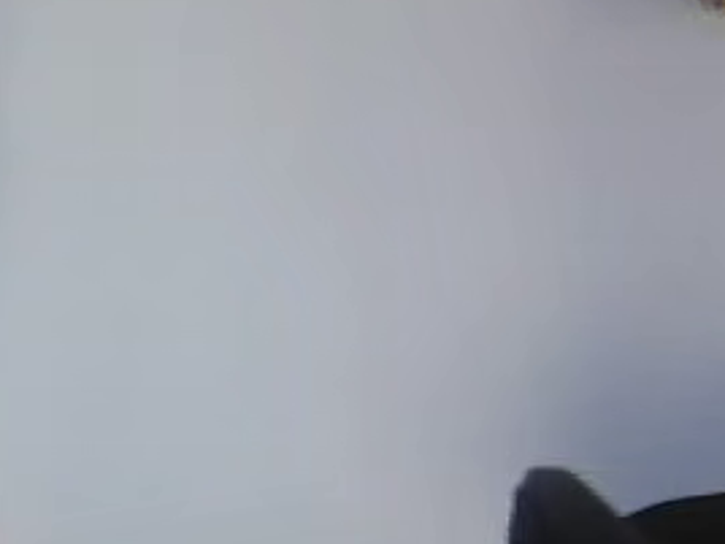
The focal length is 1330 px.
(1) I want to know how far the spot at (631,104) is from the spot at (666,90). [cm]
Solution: Measured point to point, the spot at (631,104) and the spot at (666,90) are 1.0 cm apart.
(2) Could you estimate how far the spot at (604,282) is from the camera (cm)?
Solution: The spot at (604,282) sits 35.4 cm from the camera.
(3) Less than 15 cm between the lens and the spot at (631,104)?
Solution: no
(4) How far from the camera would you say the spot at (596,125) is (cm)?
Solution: The estimated depth of the spot at (596,125) from the camera is 34.9 cm.
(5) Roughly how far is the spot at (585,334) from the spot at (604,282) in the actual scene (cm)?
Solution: The spot at (604,282) lies at a distance from the spot at (585,334) of about 1.4 cm.
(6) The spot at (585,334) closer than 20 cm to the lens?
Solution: no
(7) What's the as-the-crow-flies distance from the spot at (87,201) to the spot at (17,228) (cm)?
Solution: A straight line from the spot at (87,201) to the spot at (17,228) would be 1.9 cm long.
